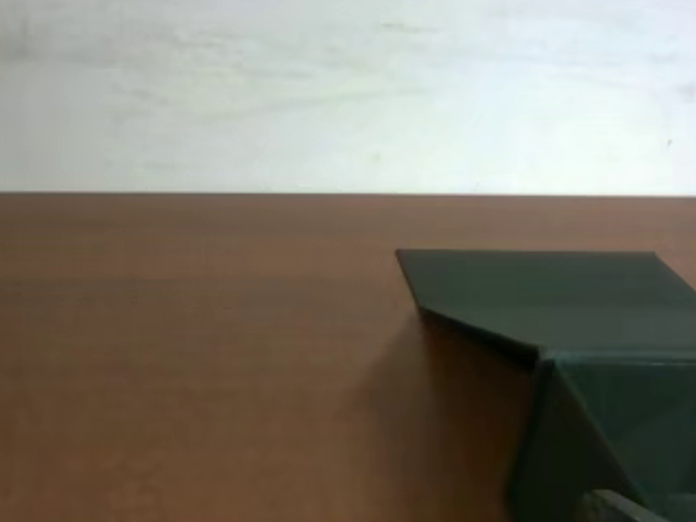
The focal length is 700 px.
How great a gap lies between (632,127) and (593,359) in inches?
16.67

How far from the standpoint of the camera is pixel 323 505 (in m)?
0.319

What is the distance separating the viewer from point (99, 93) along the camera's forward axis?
1.859 ft

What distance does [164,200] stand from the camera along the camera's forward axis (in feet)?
1.962

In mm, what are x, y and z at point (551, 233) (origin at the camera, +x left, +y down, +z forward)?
(-164, -22, 607)

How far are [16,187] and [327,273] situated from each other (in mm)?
300

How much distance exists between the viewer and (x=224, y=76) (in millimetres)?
580

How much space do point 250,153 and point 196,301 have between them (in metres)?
0.196

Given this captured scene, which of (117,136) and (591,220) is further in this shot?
(591,220)

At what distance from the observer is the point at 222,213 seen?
1.922ft

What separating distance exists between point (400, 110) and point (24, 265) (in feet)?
1.107

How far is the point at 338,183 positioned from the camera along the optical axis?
2.104 feet

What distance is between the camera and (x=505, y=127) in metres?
0.643

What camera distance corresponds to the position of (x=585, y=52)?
2.048 ft

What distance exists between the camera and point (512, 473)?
12.85 inches

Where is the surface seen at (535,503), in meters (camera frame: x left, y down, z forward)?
(-0.078, 0.103, 0.306)

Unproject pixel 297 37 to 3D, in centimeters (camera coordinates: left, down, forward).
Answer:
(4.3, -18.2, 57.6)

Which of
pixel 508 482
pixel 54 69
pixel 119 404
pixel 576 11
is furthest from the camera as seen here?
pixel 576 11

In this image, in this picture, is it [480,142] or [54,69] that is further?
[480,142]

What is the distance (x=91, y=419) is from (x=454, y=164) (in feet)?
1.363

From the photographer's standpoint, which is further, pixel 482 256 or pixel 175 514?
pixel 482 256

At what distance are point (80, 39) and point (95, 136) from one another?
0.081 meters

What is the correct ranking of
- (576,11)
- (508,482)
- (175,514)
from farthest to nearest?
(576,11), (508,482), (175,514)
